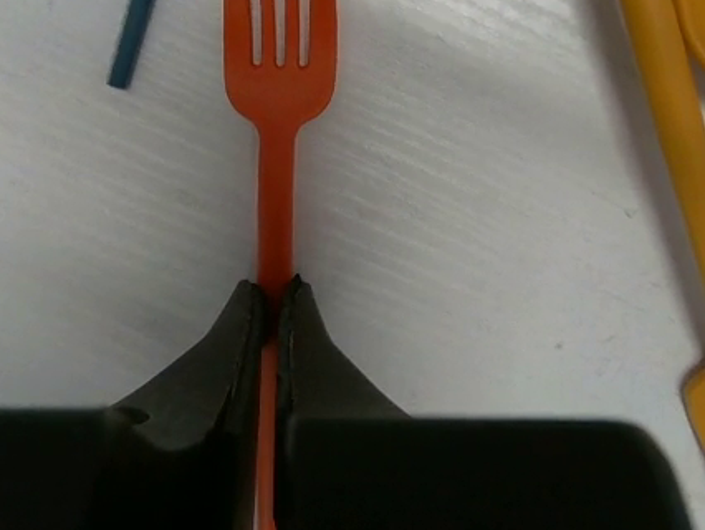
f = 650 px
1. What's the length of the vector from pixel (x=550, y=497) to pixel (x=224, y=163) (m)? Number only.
0.115
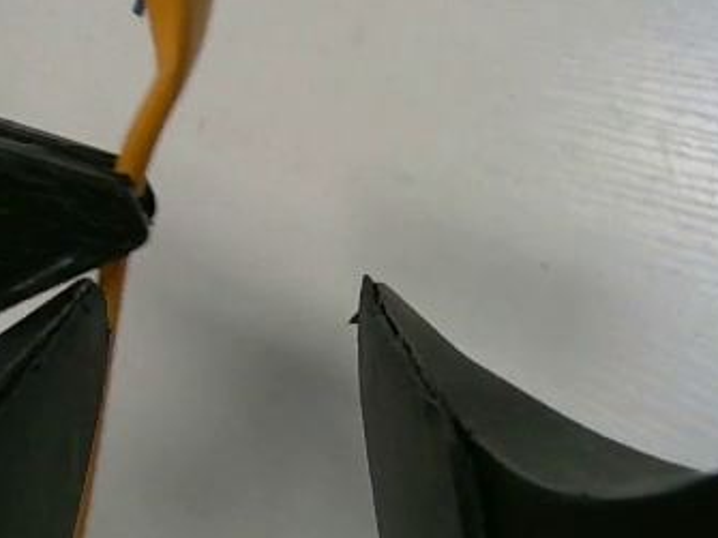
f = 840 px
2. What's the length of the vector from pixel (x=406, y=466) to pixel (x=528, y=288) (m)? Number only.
0.185
